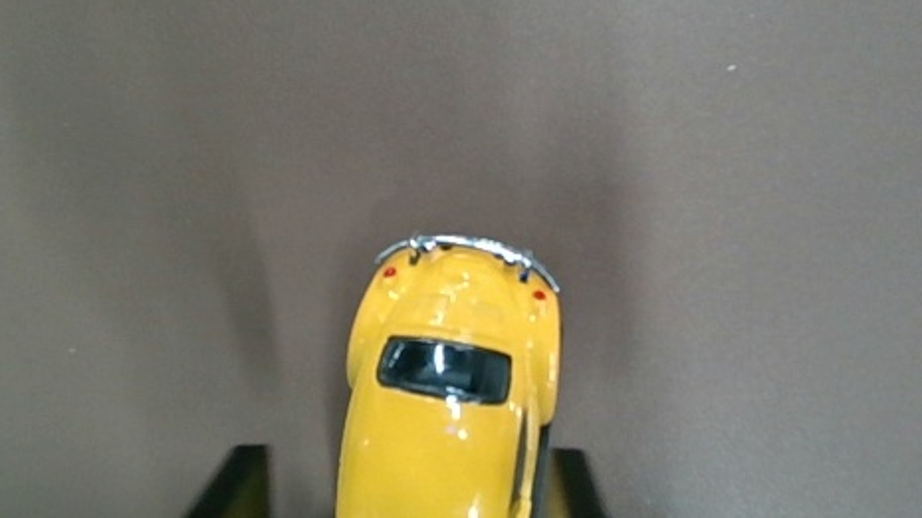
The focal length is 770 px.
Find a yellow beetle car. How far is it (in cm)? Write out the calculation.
Location: (457, 322)
Edge pixels: (342, 451), (535, 475)
Span in pixels = sqrt((535 - 342)**2 + (475 - 451)**2) = 194 px
Real span ~ 3.9 cm
Distance = focal length * real span / span in pixels = 770 * 3.9 / 194 = 15.5 cm
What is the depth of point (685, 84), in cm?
16.7
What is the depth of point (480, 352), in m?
0.149
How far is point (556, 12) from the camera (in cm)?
16.9
